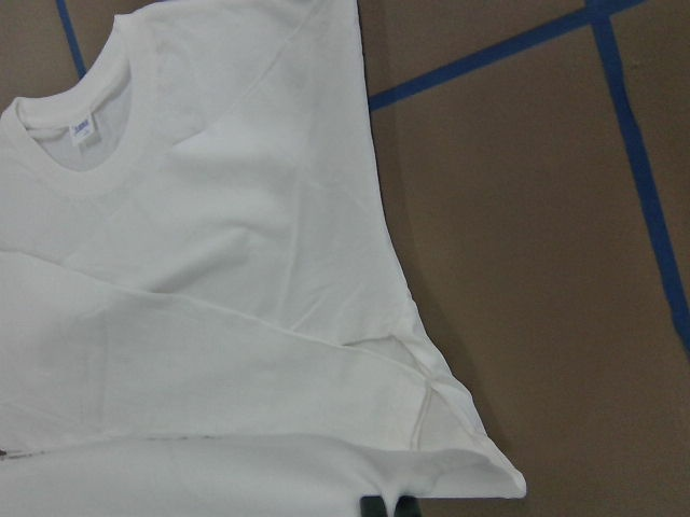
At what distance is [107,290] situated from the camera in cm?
46.0

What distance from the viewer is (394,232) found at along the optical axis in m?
0.35

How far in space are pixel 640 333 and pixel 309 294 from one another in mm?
223

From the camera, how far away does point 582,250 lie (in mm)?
312

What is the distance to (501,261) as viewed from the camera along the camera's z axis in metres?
0.33

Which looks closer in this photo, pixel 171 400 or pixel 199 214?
pixel 199 214

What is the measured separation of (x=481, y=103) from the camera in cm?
32.3

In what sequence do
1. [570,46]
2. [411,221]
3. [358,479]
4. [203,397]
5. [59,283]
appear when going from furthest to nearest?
[59,283] > [203,397] > [411,221] > [570,46] > [358,479]

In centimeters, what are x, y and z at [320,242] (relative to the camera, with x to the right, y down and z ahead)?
(-1.9, -1.1, 37.4)

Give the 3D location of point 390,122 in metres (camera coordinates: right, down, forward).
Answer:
(0.031, -0.094, 0.347)

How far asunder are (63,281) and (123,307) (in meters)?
0.08

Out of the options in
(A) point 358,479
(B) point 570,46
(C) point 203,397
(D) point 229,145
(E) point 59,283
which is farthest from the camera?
(E) point 59,283

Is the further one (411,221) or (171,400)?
(171,400)

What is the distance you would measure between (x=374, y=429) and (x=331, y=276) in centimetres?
12.1

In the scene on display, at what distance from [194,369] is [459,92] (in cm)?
31.1

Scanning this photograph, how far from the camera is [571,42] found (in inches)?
11.77

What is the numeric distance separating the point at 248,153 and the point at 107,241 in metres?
0.17

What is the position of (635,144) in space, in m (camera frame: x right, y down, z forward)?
(0.171, -0.066, 0.294)

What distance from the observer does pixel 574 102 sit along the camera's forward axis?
0.993 ft

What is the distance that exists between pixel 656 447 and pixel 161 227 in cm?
39.8

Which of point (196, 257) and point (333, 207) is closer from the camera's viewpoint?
point (333, 207)

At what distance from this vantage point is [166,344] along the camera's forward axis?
442 mm

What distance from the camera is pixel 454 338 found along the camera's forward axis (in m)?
0.35
